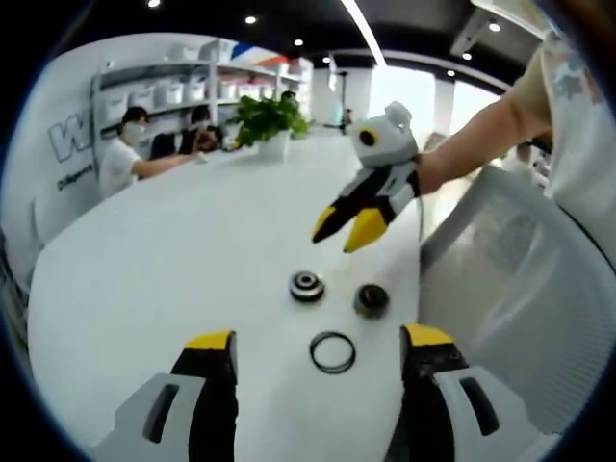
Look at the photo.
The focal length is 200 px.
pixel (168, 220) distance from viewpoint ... 39.7 centimeters
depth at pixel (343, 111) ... 186.0 centimeters
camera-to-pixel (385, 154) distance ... 22.1 centimeters
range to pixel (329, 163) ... 79.0 centimeters
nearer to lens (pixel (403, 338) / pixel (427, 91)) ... pixel (403, 338)
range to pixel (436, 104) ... 347.1 centimeters
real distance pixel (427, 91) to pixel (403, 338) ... 550.3 centimeters
